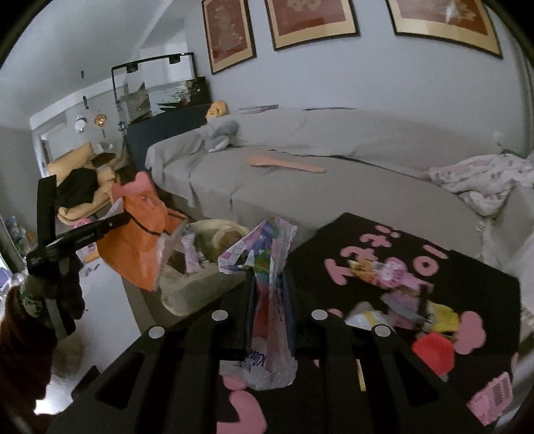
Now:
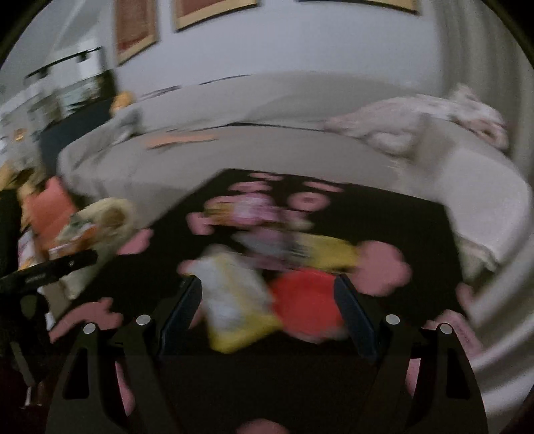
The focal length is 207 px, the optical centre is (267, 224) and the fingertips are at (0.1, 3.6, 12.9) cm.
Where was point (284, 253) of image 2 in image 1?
[417, 318]
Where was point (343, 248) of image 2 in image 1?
[453, 317]
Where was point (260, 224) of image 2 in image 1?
[397, 288]
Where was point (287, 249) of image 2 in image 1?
[420, 315]
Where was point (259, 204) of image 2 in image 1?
[398, 270]
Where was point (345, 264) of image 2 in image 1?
[453, 330]
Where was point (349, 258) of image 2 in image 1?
[456, 325]
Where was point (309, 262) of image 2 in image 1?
[432, 326]
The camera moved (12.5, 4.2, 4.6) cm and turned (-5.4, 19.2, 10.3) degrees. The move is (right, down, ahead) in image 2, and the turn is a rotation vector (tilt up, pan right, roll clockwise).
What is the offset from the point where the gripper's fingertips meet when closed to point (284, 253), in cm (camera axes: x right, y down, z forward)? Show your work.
Match in image 1: (417, 318)
Lens distortion: too large to triangulate
Estimated depth ≈ 23.7 cm
Right of the camera = (x − centre x) × depth ÷ focal length = (284 − 267) × 23.7 ÷ 207 = 1.9 cm
Down from the camera = (y − centre y) × depth ÷ focal length = (253 − 224) × 23.7 ÷ 207 = 3.3 cm
From the fingertips = (right, down, depth) − fingertips = (1.9, 3.3, 23.7) − (0.1, 3.6, 12.9) = (1.8, -0.3, 10.8) cm
Between the fingers? no
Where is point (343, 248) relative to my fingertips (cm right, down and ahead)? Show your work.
Match in image 1: (453, 317)
Lens distortion: too large to triangulate
Estimated depth ≈ 24.2 cm
Right of the camera ≈ 9.4 cm
Down from the camera ≈ 3.0 cm
From the fingertips = (right, down, depth) − fingertips = (9.4, 3.0, 24.2) − (0.1, 3.6, 12.9) = (9.3, -0.6, 11.3) cm
Between the fingers? no
